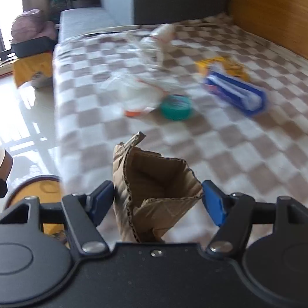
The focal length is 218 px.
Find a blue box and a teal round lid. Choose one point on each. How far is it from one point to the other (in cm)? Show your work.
Blue box: at (235, 93), depth ≈ 31.9 cm
Teal round lid: at (176, 108), depth ≈ 31.8 cm
Difference in the image plane ≈ 9.6 cm
Depth difference = 31.9 - 31.8 = 0.1 cm
Total distance = sqrt(difference in the image plane^2 + depth difference^2) = sqrt(9.6^2 + 0.1^2) = 9.6 cm
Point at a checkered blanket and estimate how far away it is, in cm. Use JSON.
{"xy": [256, 139], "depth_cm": 29.5}
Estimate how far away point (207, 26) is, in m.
0.666
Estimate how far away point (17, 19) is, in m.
1.066
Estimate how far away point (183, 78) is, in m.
0.416
